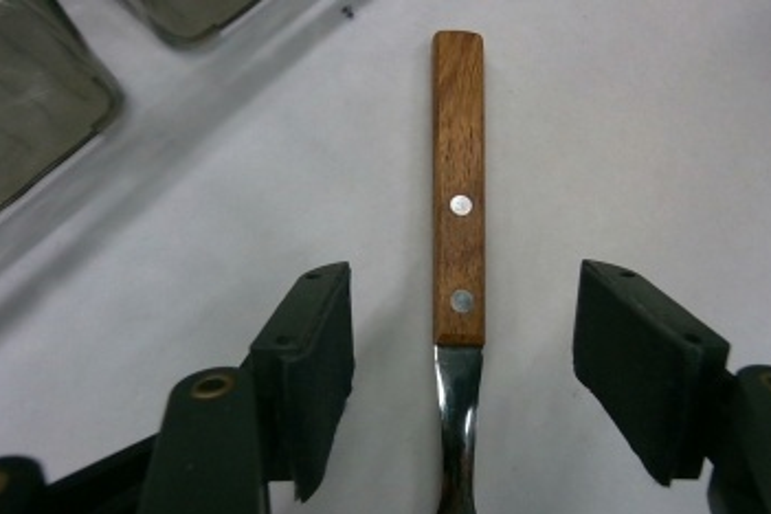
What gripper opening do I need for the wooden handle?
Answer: 0.013m
